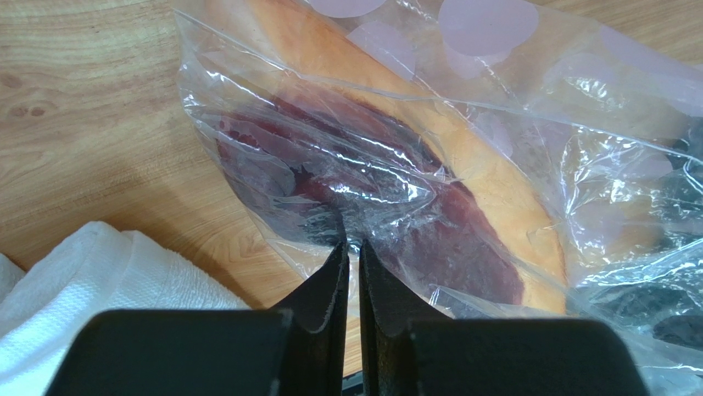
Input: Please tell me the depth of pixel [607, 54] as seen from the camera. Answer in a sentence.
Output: The estimated depth of pixel [607, 54] from the camera is 180 mm.
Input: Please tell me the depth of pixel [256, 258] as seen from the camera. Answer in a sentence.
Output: The estimated depth of pixel [256, 258] from the camera is 196 mm.
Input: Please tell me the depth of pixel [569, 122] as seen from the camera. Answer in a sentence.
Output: The estimated depth of pixel [569, 122] from the camera is 198 mm.
